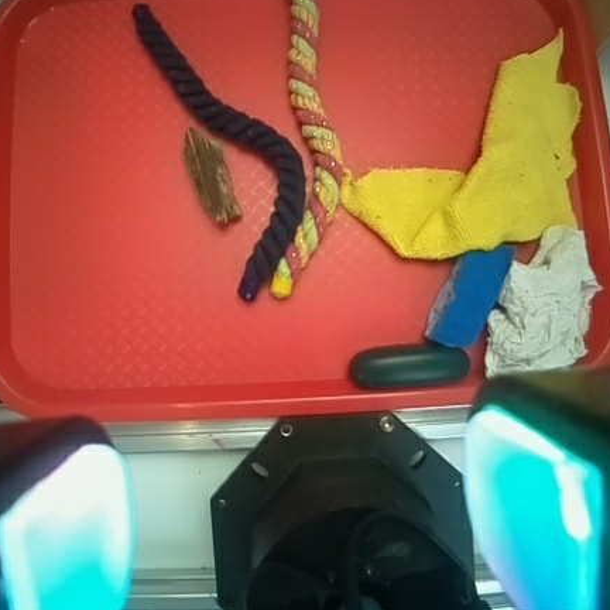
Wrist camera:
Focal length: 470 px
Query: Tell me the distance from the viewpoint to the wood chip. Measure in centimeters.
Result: Approximately 28.7 cm.
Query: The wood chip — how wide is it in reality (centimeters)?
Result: About 2.3 cm.
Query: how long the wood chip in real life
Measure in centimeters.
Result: 6.6 cm or so.
